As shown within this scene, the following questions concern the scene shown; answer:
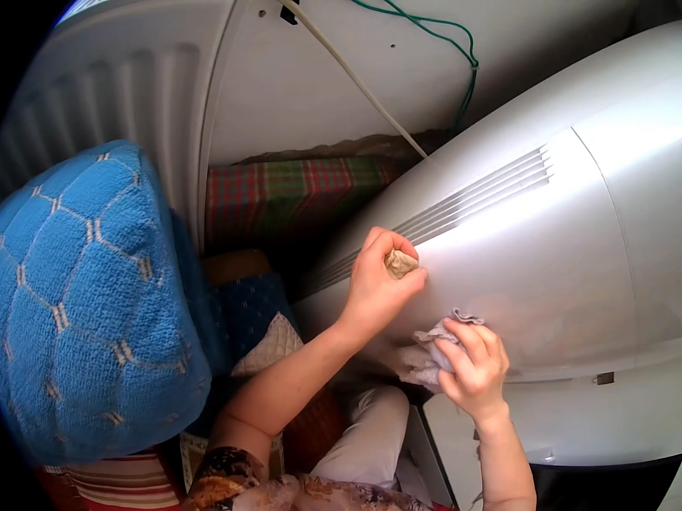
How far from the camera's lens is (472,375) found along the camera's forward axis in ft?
0.85

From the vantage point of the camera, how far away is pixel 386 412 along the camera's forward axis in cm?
50.6

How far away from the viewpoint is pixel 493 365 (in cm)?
26.2

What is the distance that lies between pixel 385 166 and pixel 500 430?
1.973 ft

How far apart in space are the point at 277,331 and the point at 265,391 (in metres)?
0.20

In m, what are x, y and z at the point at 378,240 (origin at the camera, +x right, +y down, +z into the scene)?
(0.042, -0.017, 0.293)

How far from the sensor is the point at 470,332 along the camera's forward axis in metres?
0.28

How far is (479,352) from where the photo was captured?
0.27 metres

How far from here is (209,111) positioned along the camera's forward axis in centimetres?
31.6

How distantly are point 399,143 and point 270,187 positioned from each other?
35.7cm

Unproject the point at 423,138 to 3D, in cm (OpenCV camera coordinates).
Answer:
(21.1, -31.7, 62.7)

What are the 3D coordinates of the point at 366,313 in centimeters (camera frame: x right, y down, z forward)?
(2.6, 6.0, 26.5)

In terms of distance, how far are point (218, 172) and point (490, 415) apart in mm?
559

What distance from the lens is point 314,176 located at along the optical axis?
0.51 meters

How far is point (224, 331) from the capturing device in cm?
41.8

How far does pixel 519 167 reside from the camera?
21.5 cm

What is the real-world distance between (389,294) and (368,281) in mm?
26

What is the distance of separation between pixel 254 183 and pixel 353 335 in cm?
32.0
